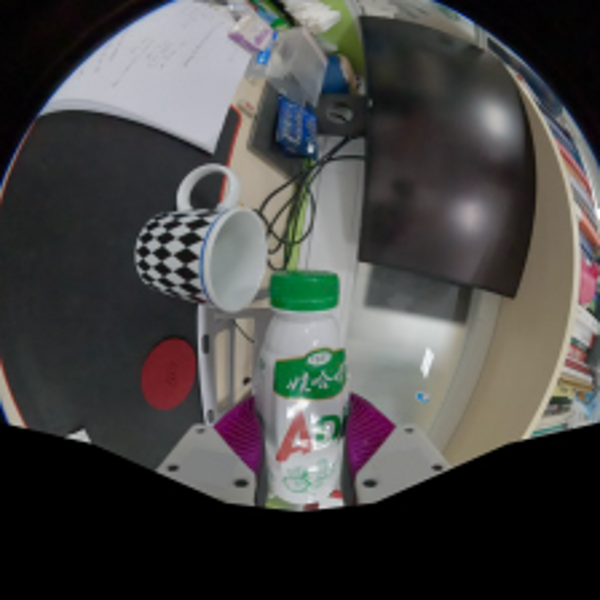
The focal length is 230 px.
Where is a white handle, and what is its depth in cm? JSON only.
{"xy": [231, 191], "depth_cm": 16.0}
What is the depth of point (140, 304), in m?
0.176
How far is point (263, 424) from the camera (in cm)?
11.0
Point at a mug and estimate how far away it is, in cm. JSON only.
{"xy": [218, 258], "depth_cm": 20.3}
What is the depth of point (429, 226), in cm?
31.9
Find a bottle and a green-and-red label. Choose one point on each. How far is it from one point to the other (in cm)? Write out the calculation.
Bottle: pixel (301, 392), depth ≈ 10.1 cm
Green-and-red label: pixel (320, 373), depth ≈ 10.1 cm
Gap in the image plane ≈ 1.2 cm
Depth gap = 10.1 − 10.1 = 0.0 cm
Distance = √(gap in the image plane² + depth gap²) = √(1.2² + 0.0²) = 1.2 cm
